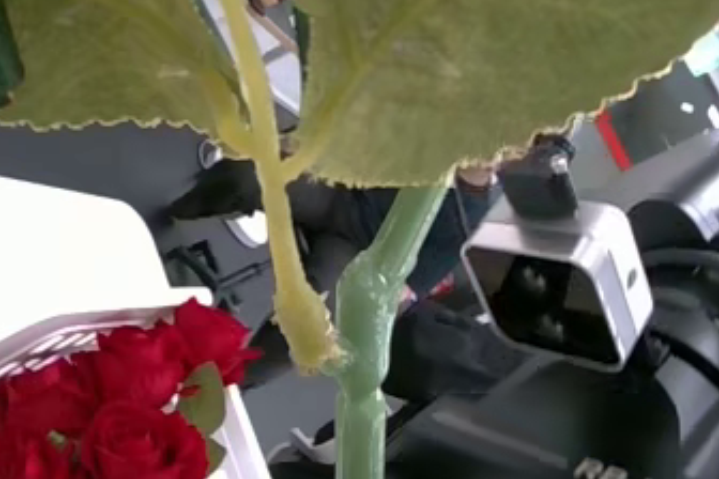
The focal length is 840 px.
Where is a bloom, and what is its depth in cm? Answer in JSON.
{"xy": [131, 465], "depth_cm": 51.7}
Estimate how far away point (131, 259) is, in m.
0.905
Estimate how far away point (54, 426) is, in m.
0.551
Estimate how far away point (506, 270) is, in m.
0.228
